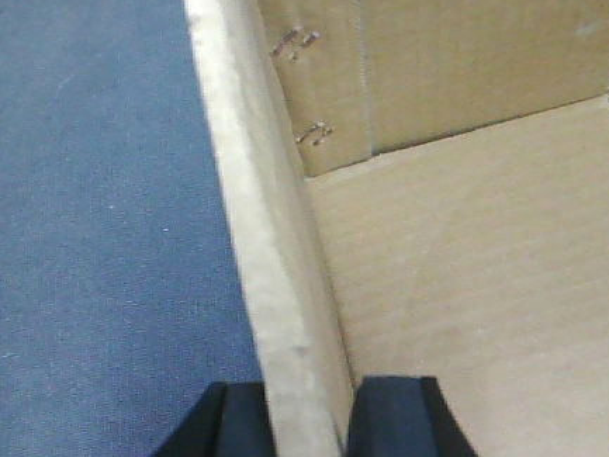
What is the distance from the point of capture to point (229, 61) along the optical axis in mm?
115

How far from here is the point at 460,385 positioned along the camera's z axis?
0.922 feet

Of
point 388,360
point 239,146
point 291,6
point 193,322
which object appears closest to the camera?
point 239,146

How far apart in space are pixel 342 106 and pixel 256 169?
18.5 centimetres

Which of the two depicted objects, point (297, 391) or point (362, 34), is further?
point (362, 34)

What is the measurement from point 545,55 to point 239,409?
24.1cm

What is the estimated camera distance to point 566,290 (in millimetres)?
291

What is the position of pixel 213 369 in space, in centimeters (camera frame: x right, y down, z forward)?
(-5.3, 8.2, 40.4)

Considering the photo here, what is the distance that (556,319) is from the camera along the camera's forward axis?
0.285 m

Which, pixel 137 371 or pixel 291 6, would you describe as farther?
pixel 137 371

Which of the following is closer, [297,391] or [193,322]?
[297,391]

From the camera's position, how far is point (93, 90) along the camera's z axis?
571 mm

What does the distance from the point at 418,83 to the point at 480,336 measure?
4.25 inches

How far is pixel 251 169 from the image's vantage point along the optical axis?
108mm

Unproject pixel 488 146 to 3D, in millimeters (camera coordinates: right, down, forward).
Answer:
(86, -38, 323)

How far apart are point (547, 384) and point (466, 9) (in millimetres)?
148

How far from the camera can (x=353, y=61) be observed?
26.6 cm

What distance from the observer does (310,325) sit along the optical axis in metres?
0.105

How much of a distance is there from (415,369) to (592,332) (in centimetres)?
7.2

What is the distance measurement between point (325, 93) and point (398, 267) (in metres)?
0.084

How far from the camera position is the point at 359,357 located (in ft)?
0.960

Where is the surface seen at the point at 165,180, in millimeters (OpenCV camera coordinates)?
(-100, -34, 499)

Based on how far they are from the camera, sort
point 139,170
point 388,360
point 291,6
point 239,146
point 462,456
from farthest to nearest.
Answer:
point 139,170
point 388,360
point 291,6
point 239,146
point 462,456
